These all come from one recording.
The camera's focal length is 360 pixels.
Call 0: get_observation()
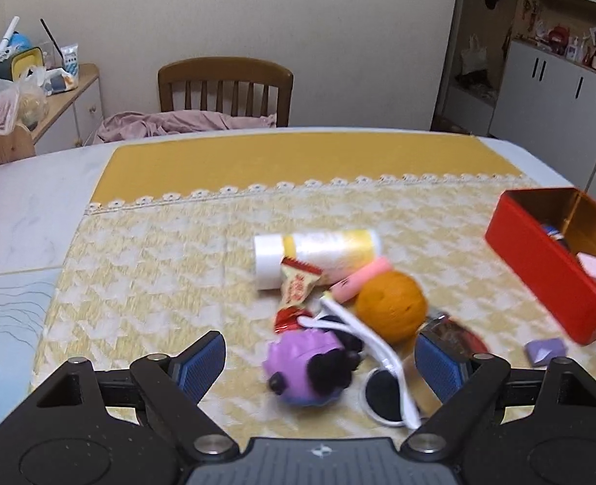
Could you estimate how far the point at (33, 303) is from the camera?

27.7 cm

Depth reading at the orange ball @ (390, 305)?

24.5 cm

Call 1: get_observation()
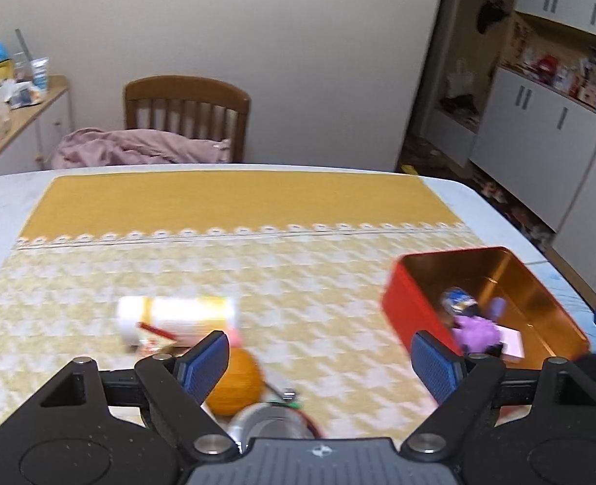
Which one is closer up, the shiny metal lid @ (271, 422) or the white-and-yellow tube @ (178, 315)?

The shiny metal lid

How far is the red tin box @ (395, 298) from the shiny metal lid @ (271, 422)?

19.3 cm

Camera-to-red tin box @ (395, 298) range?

36.7 cm

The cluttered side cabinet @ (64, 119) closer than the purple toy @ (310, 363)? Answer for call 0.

No

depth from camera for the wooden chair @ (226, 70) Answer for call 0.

104.1 cm

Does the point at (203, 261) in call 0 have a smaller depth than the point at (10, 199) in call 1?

Yes

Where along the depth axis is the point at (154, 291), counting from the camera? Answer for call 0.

30.1 cm

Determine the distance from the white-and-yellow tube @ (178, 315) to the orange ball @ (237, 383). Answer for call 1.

8.5 cm

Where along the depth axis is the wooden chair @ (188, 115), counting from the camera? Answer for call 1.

112.3 cm

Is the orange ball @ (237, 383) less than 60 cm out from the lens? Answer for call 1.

Yes

